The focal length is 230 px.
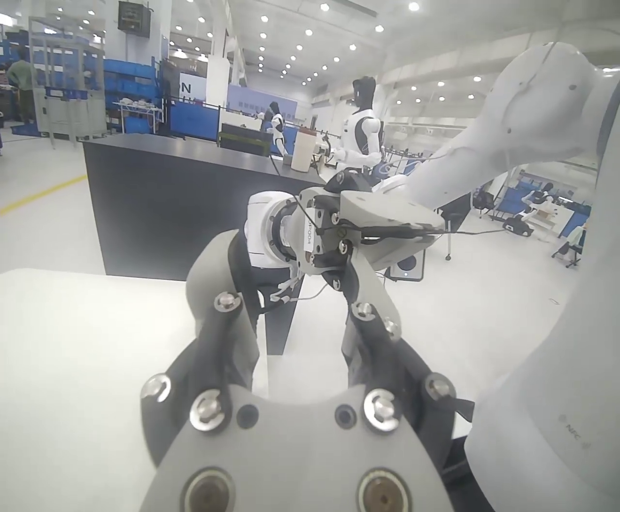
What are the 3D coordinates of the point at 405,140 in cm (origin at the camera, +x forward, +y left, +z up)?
(653.1, -297.0, 329.6)

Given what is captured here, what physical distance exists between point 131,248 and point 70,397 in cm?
58.5

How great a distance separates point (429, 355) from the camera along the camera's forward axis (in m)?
1.542

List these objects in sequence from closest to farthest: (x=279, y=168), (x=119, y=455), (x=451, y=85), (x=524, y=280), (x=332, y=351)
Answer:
(x=119, y=455) → (x=279, y=168) → (x=332, y=351) → (x=524, y=280) → (x=451, y=85)

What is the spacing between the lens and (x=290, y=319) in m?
1.104

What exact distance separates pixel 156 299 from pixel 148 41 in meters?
6.900

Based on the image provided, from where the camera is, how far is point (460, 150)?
33.9cm

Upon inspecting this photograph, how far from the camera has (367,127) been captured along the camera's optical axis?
1944 mm

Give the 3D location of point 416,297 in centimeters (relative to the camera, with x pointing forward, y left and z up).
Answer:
(211.4, -106.1, -38.7)

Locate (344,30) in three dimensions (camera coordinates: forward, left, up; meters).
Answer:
(5.964, -1.169, 6.146)

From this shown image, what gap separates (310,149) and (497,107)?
700 mm

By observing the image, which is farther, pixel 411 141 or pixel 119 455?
pixel 411 141

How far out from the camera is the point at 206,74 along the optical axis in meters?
5.917

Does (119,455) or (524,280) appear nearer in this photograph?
(119,455)

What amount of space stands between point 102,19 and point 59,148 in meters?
3.165

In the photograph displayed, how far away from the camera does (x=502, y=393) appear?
1.088 feet

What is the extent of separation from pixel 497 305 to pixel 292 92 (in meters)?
7.062

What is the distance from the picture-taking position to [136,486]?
0.821 ft

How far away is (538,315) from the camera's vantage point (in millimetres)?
2297

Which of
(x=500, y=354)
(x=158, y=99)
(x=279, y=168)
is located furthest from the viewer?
(x=158, y=99)

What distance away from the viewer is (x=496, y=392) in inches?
13.54

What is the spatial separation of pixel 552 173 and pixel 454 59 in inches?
147.35

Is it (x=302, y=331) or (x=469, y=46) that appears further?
(x=469, y=46)
